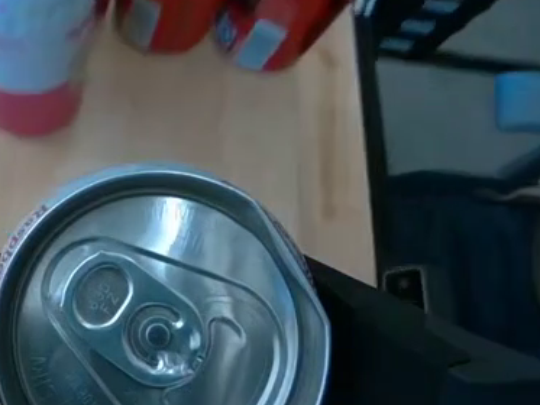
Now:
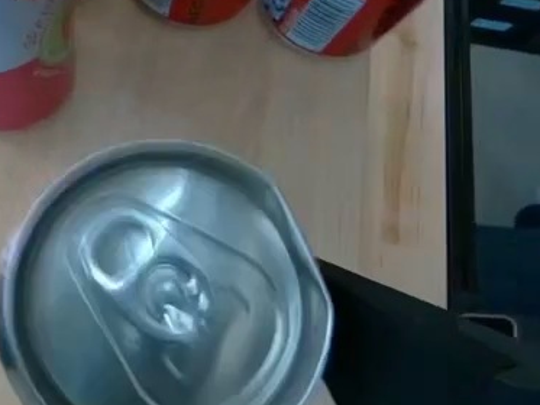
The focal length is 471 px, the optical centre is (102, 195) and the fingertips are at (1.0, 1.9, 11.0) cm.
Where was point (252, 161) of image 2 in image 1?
[222, 172]
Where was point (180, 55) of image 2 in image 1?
[156, 78]
